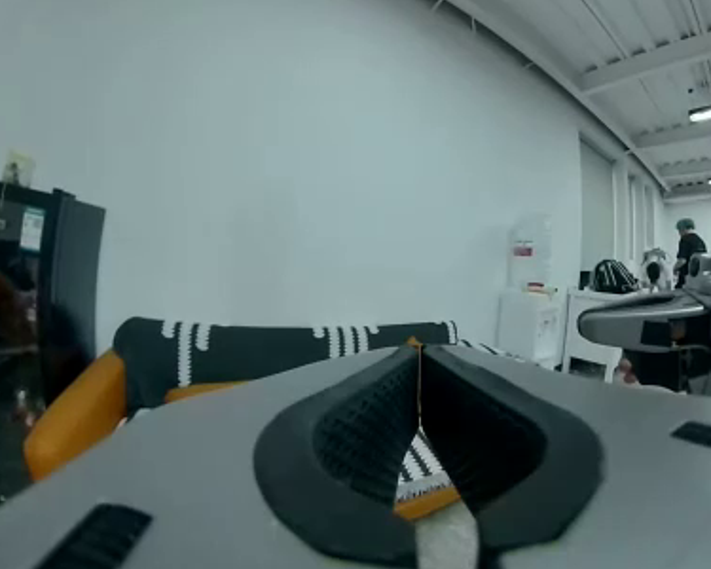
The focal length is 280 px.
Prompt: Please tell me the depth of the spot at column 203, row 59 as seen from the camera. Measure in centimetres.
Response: 96.9 cm

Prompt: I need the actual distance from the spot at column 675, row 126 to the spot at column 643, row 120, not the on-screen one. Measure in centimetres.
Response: 56.7 cm

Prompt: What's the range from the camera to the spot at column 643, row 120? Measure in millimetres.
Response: 2009 mm

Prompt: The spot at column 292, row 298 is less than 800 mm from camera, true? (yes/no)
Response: No

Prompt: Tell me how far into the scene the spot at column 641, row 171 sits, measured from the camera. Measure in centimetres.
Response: 298.0 cm

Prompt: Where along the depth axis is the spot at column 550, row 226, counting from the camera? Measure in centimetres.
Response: 149.9 cm

